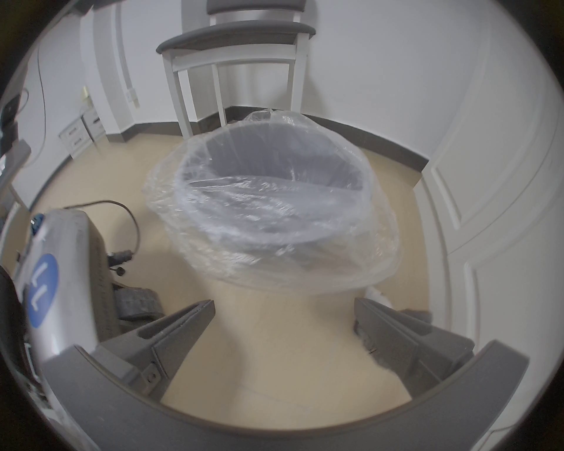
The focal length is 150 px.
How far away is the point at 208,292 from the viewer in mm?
292

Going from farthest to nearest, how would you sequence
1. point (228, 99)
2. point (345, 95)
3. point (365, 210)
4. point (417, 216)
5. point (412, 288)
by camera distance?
point (228, 99), point (345, 95), point (417, 216), point (412, 288), point (365, 210)

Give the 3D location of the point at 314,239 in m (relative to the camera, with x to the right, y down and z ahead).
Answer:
(0.024, 0.009, 0.111)

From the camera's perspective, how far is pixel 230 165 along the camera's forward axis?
9.01 inches

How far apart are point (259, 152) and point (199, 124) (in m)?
0.661

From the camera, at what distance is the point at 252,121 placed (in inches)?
8.54

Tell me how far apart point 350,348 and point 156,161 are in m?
1.005

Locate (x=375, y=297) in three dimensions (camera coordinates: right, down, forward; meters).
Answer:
(0.191, 0.145, 0.265)

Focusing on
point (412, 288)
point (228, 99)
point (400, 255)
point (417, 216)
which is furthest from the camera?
point (228, 99)

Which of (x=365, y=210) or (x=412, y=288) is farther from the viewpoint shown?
(x=412, y=288)

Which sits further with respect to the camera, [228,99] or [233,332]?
[228,99]

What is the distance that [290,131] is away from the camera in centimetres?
21.7

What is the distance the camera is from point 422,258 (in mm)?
366

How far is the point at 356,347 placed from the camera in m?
0.245

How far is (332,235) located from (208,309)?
101 mm

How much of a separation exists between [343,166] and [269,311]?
29.0 cm

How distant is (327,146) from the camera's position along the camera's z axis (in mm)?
201

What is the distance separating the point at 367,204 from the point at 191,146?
225mm

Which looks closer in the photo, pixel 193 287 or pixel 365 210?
pixel 365 210

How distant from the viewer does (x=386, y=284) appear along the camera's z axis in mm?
324

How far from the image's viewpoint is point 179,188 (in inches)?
5.21

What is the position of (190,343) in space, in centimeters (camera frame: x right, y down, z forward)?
(-4.8, 6.1, 5.9)

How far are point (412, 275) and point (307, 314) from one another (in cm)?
32.2
